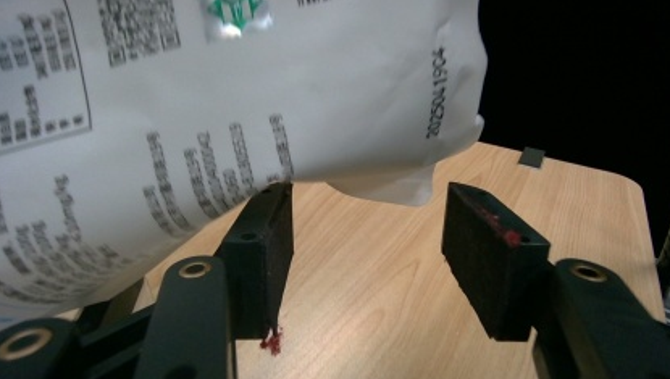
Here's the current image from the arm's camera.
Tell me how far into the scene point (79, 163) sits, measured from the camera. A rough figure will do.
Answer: Approximately 7 cm.
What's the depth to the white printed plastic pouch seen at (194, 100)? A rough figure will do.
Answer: Approximately 7 cm.
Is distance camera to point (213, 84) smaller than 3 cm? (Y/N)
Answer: N.
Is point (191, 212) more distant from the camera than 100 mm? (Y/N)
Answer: N.
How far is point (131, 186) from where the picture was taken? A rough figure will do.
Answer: Approximately 7 cm.
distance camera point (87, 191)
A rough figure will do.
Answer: Approximately 7 cm.
